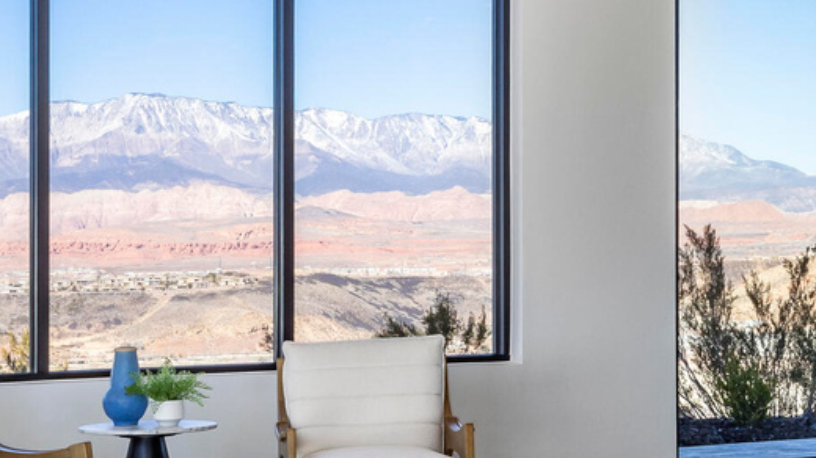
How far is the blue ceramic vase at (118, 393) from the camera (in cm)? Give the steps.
Opposite edges: (124, 346), (124, 426)
Real size ≈ 30.8 cm
Apparent size = 426 − 346 = 80 px
Focal length ≈ 1600 px
Depth = focal length × real size / apparent size = 1600 × 30.8 / 80 = 616.0 cm
